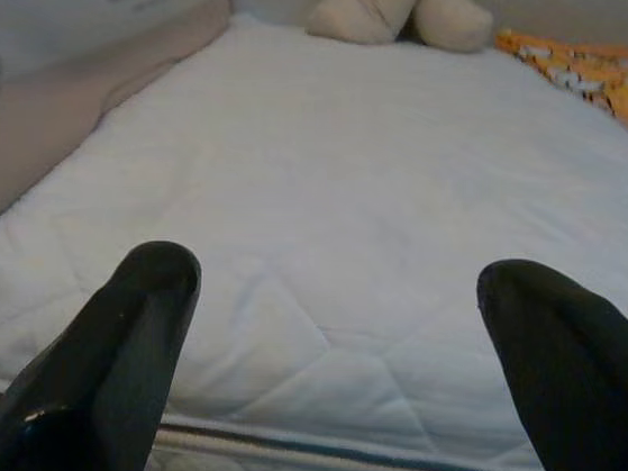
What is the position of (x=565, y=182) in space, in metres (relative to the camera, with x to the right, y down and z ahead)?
(0.314, -0.066, 0.579)

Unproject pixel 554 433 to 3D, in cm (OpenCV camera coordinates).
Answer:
(4.0, 3.3, 7.7)

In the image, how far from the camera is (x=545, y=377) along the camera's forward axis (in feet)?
0.261

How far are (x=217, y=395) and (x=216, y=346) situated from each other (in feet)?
0.102

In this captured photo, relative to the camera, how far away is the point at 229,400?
0.990ft

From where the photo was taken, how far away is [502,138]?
0.692 metres

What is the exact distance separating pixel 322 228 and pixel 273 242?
5.3cm

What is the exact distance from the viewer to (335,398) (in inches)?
11.99

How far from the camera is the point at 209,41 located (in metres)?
0.970

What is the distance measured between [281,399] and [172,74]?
2.036ft

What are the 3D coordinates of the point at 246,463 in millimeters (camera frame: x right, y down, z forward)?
(-45, 154, 308)

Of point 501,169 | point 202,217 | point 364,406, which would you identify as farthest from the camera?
point 501,169

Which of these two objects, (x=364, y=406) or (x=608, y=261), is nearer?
(x=364, y=406)

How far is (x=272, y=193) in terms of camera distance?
1.505 feet

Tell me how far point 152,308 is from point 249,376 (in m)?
0.243

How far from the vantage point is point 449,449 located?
0.307m

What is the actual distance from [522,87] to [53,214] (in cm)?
91.5

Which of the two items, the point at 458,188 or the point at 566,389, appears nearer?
the point at 566,389

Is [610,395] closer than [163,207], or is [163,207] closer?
[610,395]

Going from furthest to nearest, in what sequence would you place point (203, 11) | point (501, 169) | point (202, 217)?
1. point (203, 11)
2. point (501, 169)
3. point (202, 217)

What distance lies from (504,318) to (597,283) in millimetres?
379

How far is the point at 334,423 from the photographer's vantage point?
0.303 m

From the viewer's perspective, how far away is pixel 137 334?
2.73 inches
